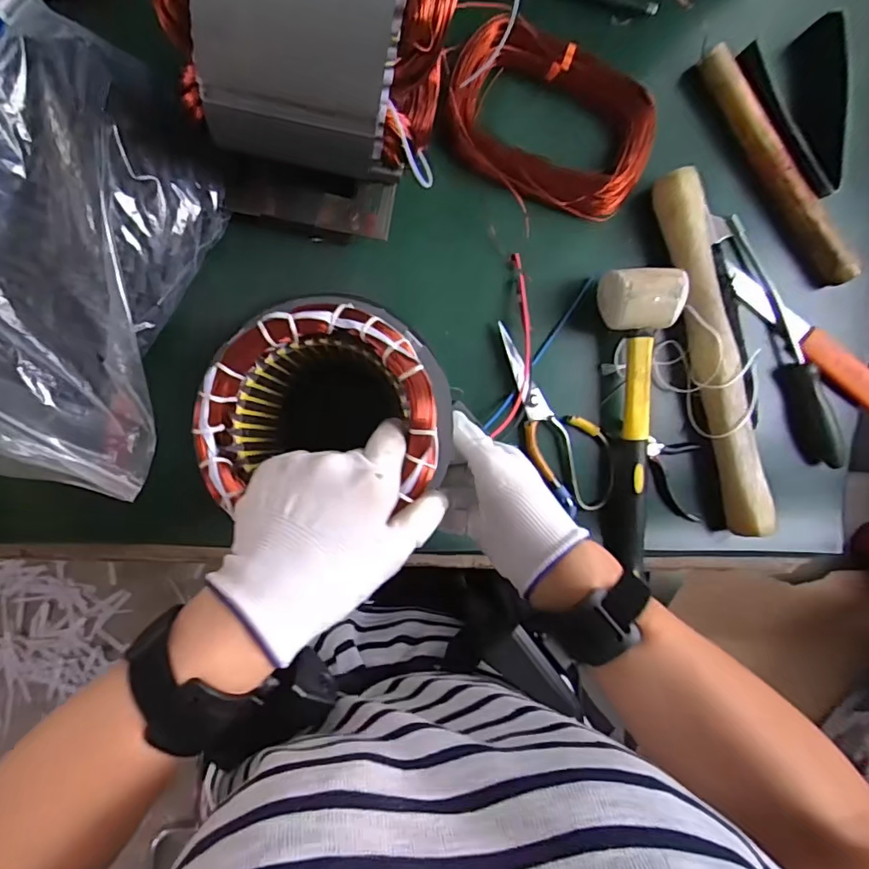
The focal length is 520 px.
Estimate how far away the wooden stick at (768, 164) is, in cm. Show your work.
Opposite edges: (704, 54), (845, 283)
Real size: about 23.7 cm
Size in pixels = sqrt((845 - 704)^2 + (283 - 54)^2) = 269 px
Distance from the camera = focal length * real size / size in pixels = 520 * 23.7 / 269 = 45.8 cm
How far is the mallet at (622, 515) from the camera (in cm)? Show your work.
Opposite edges: (665, 267), (620, 561)
Real size: about 25.7 cm
Size in pixels = sqrt((665 - 620)^2 + (561 - 267)^2) = 297 px
Distance from the camera = focal length * real size / size in pixels = 520 * 25.7 / 297 = 45.0 cm
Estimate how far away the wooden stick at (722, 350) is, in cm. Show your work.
Opposite edges: (671, 170), (753, 537)
Real size: about 32.9 cm
Size in pixels = sqrt((753 - 671)^2 + (537 - 170)^2) = 376 px
Distance from the camera = focal length * real size / size in pixels = 520 * 32.9 / 376 = 45.5 cm
